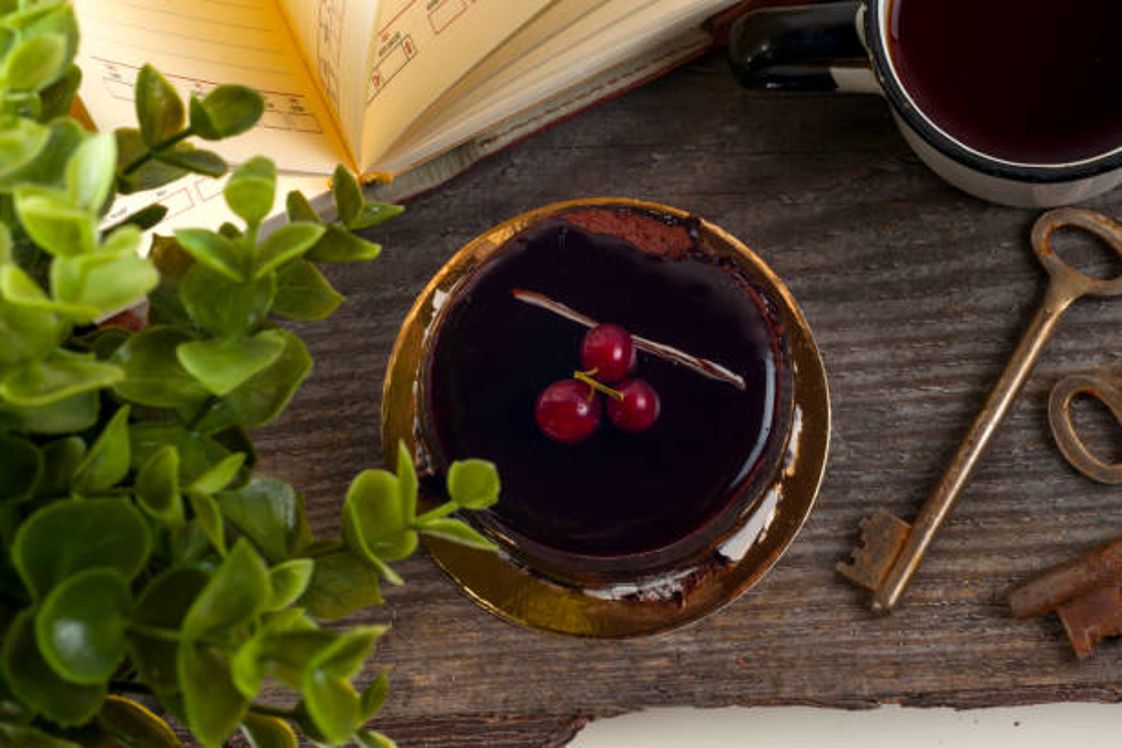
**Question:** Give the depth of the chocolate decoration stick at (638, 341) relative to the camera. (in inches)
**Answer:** It's roughly 14.8 in from the lens.

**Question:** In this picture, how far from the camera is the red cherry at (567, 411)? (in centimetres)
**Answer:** Maybe 36.8 cm.

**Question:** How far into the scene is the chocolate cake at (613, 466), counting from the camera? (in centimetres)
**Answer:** That's 37.3 cm.

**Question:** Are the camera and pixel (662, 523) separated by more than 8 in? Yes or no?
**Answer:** Yes.

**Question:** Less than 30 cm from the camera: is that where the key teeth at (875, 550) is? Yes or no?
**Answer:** No.

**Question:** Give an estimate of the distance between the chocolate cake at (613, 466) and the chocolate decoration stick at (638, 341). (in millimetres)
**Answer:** It's about 29 mm.

